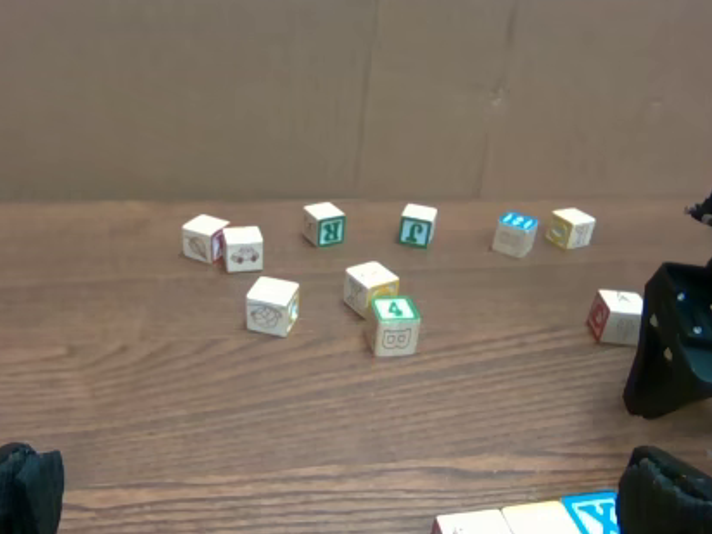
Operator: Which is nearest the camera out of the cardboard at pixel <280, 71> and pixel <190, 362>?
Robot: pixel <190, 362>
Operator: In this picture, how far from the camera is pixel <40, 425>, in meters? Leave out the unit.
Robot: 0.305
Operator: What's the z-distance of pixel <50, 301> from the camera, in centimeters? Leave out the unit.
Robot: 41.1
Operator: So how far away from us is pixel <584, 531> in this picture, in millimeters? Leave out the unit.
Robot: 250
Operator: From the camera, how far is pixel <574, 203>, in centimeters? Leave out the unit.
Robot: 69.0
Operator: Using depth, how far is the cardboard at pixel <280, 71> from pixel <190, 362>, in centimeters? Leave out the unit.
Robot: 33.1
